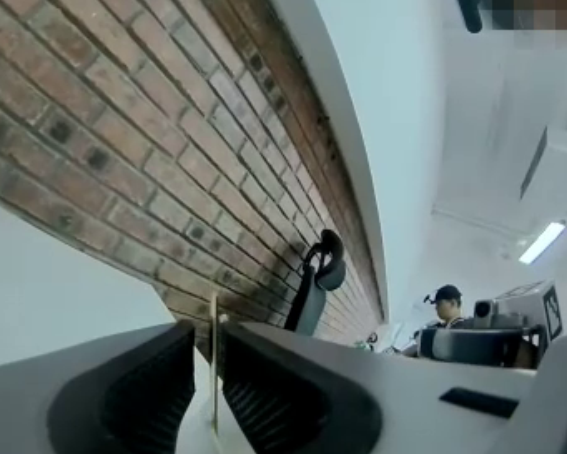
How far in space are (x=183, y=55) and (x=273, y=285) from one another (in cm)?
79.6

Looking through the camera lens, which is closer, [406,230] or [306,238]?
[306,238]

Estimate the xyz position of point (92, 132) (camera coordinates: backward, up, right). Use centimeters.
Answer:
(-31.3, 15.5, -30.7)

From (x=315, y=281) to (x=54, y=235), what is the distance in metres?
0.657

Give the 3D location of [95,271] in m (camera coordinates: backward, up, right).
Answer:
(-0.332, -0.082, -0.297)

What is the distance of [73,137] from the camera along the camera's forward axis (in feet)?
0.955

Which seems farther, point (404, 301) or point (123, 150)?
point (404, 301)

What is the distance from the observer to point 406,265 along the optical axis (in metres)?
2.891

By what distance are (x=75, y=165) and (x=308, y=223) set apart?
2.673 ft

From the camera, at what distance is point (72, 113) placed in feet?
0.905

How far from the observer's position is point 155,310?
0.386m

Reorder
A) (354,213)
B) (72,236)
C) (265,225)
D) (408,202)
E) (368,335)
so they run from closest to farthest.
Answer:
(72,236) < (265,225) < (354,213) < (408,202) < (368,335)

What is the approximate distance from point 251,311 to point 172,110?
28.79 inches

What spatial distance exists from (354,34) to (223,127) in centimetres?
44.6

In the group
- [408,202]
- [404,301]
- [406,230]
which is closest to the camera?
[408,202]

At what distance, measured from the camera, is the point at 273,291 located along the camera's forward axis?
970 millimetres

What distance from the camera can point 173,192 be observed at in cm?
48.4

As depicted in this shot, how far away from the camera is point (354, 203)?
130.3 centimetres

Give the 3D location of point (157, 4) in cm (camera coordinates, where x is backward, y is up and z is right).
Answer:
(-30.8, 40.4, -20.2)

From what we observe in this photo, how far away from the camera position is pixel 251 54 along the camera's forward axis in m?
0.516

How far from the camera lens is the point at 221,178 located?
579 mm

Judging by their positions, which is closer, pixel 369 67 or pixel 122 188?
pixel 122 188

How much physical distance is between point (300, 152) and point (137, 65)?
555mm
